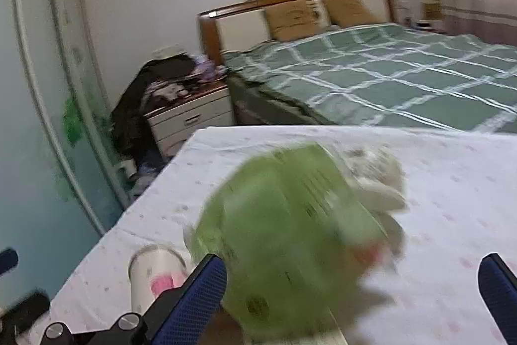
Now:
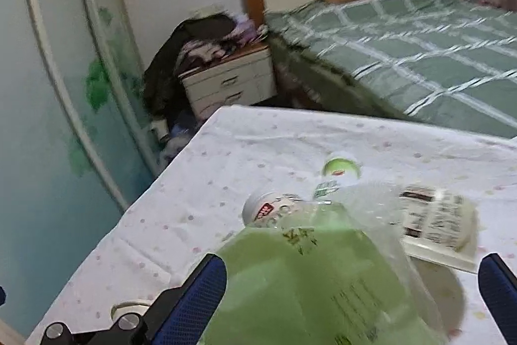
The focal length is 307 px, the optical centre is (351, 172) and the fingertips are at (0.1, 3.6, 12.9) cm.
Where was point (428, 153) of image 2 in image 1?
[368, 145]
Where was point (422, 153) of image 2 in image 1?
[364, 145]
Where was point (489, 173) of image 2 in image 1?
[417, 153]
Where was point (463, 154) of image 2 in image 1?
[396, 143]
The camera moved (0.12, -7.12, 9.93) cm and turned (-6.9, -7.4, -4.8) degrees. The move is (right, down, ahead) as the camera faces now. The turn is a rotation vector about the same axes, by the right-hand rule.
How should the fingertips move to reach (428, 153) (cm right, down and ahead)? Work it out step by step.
Same point in image 1: (368, 145)
Lens distortion: small
With the camera's turn undone = (368, 145) rotated by (6.9, 7.4, 4.8) degrees = (413, 110)
Parallax in y = 110 − 153 = -43 px
Pixels from centre = 110 − 172 = -62 px
Depth = (focal length × move down − pixels from centre × move ahead) / parallax = (307 × (-7.12) − (-62) × 9.93) / (-43) = (-2185.84 − (-615.66)) / (-43) = -1570.18 / (-43) = 36.5 cm
Right of the camera ≈ 9.3 cm
Down from the camera ≈ -2.3 cm
Offset = (right, down, depth) − fingertips = (9.3, -2.3, 36.5) − (0.1, 3.6, 12.9) = (9.2, -5.9, 23.6) cm
Between the fingers? no
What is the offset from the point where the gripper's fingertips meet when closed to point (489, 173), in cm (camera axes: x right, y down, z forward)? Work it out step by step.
Same point in image 1: (417, 153)
Lens distortion: small
With the camera's turn undone = (417, 153) rotated by (6.9, 7.4, 4.8) degrees = (464, 122)
Parallax in y = 122 − 173 = -51 px
Pixels from centre = 122 − 172 = -50 px
Depth = (focal length × move down − pixels from centre × move ahead) / parallax = (307 × (-7.12) − (-50) × 9.93) / (-51) = (-2185.84 − (-496.5)) / (-51) = -1689.34 / (-51) = 33.1 cm
Right of the camera ≈ 16.1 cm
Down from the camera ≈ 0.1 cm
Offset = (right, down, depth) − fingertips = (16.1, 0.1, 33.1) − (0.1, 3.6, 12.9) = (16.0, -3.5, 20.2) cm
Between the fingers? no
